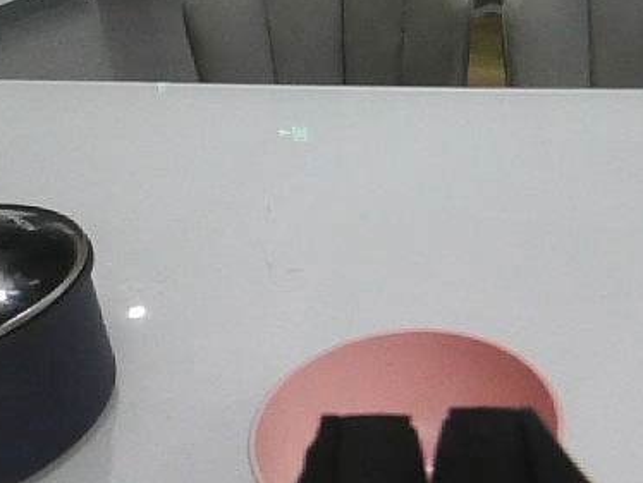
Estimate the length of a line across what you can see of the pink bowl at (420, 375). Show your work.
Real size ≈ 13.7 cm
Edge pixels: (251, 438), (539, 371)
Size in the image = √((539 - 251)² + (438 - 371)²) = 296 px
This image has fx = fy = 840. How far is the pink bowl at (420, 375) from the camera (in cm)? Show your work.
Distance = focal length · real size / size in the image = 840 · 13.7 / 296 = 38.9 cm
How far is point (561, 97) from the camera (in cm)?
87.6
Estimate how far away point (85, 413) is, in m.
0.456
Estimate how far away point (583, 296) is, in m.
0.551
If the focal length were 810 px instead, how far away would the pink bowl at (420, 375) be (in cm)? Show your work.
Distance = focal length · real size / size in the image = 810 · 13.7 / 296 = 37.5 cm
